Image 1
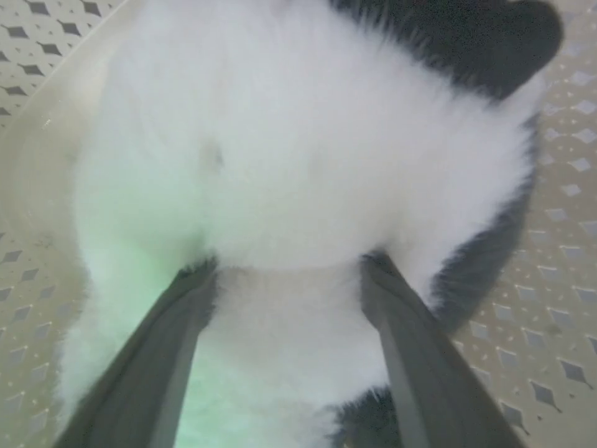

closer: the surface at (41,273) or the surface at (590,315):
surface at (590,315)
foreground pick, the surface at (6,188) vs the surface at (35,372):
surface at (35,372)
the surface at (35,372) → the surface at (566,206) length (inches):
9.6
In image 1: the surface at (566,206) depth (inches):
5.1
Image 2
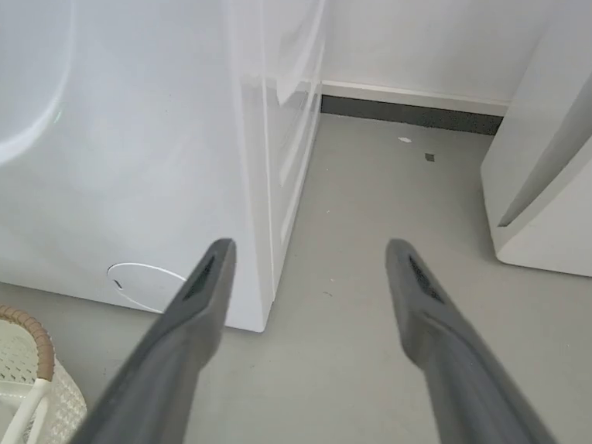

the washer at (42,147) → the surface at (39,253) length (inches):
7.2
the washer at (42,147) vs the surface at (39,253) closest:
washer at (42,147)
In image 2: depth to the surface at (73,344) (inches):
18.4
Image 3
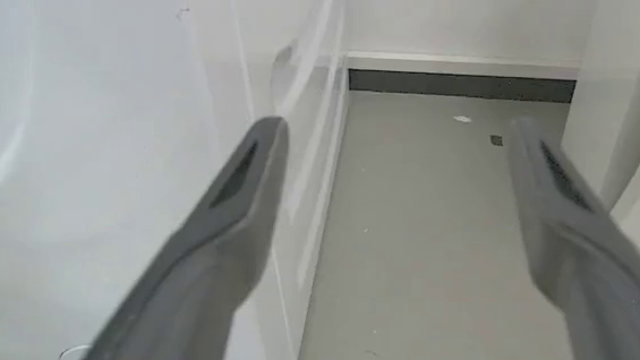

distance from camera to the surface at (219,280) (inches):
3.3
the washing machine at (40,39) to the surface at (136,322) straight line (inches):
8.7
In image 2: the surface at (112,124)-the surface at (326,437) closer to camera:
surface at (112,124)
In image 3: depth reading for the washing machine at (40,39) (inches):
10.0
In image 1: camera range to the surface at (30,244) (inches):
6.2
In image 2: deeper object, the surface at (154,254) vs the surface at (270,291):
surface at (270,291)
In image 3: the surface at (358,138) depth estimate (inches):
32.1
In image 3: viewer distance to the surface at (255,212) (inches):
3.6
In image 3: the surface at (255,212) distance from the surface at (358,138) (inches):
28.8
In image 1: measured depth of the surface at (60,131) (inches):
6.5
